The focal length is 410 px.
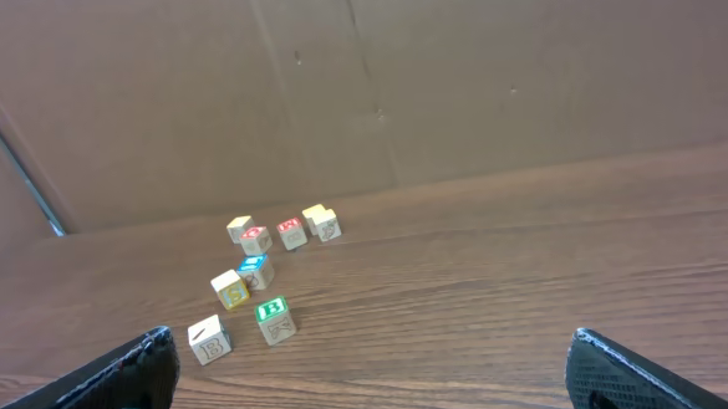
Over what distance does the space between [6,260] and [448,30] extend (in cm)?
100.9

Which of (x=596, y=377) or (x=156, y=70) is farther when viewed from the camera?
(x=156, y=70)

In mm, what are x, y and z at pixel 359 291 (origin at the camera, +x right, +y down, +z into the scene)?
(-5, 93, 434)

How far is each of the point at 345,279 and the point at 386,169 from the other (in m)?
0.242

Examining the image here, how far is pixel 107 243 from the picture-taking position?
79.6 centimetres

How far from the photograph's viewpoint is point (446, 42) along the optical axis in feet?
1.765

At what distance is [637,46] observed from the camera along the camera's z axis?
0.481m

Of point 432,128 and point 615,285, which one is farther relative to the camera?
point 432,128

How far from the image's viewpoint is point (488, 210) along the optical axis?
0.511m

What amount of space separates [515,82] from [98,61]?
69.8cm

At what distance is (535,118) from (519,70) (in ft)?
0.231

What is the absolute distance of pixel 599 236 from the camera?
0.403 m

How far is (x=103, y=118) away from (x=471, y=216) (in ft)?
2.306

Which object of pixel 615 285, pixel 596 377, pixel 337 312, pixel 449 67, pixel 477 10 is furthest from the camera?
pixel 449 67

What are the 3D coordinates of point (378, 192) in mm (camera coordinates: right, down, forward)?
(25, -20, 662)

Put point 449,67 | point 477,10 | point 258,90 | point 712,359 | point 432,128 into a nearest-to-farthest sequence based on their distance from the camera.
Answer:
1. point 712,359
2. point 477,10
3. point 449,67
4. point 432,128
5. point 258,90

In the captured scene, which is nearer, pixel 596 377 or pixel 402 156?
pixel 596 377

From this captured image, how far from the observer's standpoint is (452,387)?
0.974ft

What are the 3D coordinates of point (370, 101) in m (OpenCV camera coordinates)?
(0.010, -0.154, 0.603)

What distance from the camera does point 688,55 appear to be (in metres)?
0.471

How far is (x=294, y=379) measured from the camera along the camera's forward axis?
0.346 metres

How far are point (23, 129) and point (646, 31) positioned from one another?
1.113 meters

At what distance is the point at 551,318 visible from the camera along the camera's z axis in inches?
12.89
